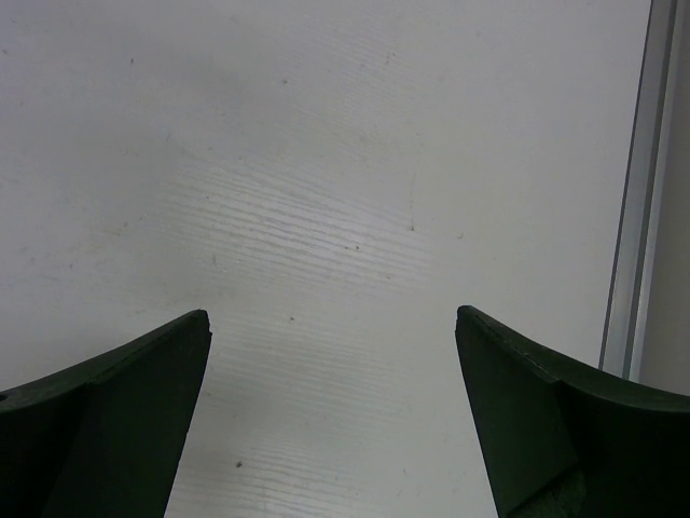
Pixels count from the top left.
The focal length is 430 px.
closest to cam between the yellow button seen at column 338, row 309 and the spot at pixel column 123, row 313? This image doesn't seem to have a yellow button in it.
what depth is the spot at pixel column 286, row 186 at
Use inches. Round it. Its depth is about 10 inches.
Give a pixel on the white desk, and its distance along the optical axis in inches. column 322, row 162, 11 inches
